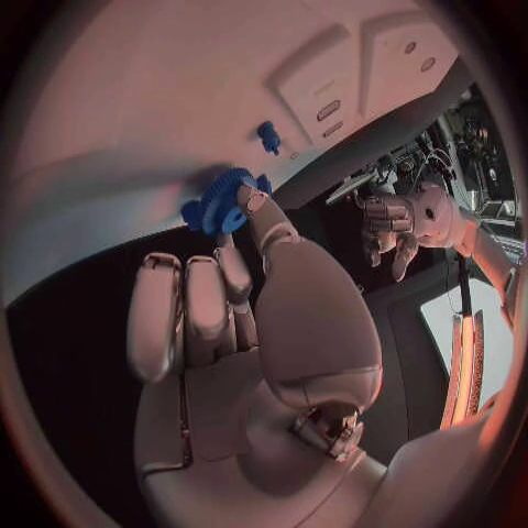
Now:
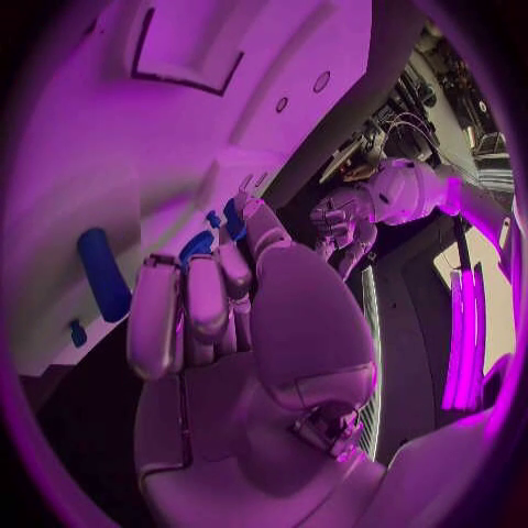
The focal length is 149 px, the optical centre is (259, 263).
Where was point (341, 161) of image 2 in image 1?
[349, 188]
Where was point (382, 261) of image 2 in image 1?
[372, 295]
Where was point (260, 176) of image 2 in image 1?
[335, 123]
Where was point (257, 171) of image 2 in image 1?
[341, 110]
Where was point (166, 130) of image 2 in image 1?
out of view
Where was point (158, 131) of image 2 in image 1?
out of view
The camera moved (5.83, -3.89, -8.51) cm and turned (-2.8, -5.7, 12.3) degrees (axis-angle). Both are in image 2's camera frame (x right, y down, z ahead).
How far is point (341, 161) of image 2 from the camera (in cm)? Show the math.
Same point in image 1: (349, 188)
Lens distortion: too large to triangulate
Estimated depth ~ 122.4 cm
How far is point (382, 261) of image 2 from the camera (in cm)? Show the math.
Same point in image 1: (372, 295)
Lens distortion: too large to triangulate
Estimated depth ~ 224.4 cm
